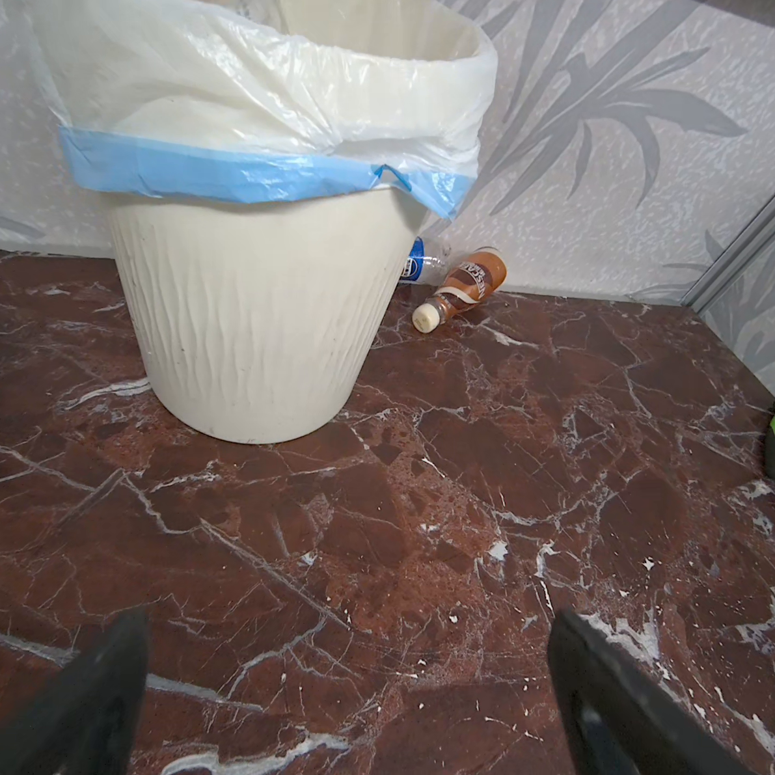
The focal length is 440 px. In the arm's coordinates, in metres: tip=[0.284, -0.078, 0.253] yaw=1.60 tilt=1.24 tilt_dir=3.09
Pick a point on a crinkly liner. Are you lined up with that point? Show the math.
Crinkly liner: pixel (265, 88)
Going straight down, the gripper lands at: (254, 769)
Offset right in the image ≈ -0.042 m, ignoring height (the point only appears right of the landing spot because of the viewpoint)
Offset up in the image ≈ 0.183 m
Image right, in the arm's axes = (cos(yaw), sin(yaw)) = (cos(1.60), sin(1.60)) = (-0.029, 1.000)
Image up, in the arm's axes = (-sin(yaw), cos(yaw)) = (-1.000, -0.029)
Move = offset right × image right + offset up × image up = -0.042 × (-0.029, 1.000) + 0.183 × (-1.000, -0.029) = (-0.182, -0.047) m
New position = tip + move = (0.284, -0.078) + (-0.182, -0.047) = (0.102, -0.125) m
Distance to move = √((-0.182)² + (-0.047)²) = 0.188 m
Lined up (within 0.02 m)? 0.188 ≥ 0.02, so no
